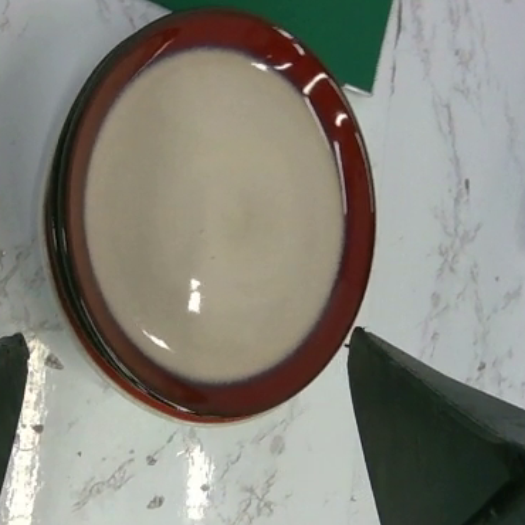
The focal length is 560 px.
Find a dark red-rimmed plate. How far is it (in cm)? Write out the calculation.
Pixel: (193, 402)
Edge pixels: (210, 10), (210, 422)
Size in the image = 422 - 10 = 412 px
Physical size ~ 19.8 cm
Depth = focal length * physical size / size in the image = 560 * 19.8 / 412 = 26.9 cm
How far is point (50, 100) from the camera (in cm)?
27.7
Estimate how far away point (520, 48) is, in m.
0.523
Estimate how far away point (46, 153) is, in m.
0.277
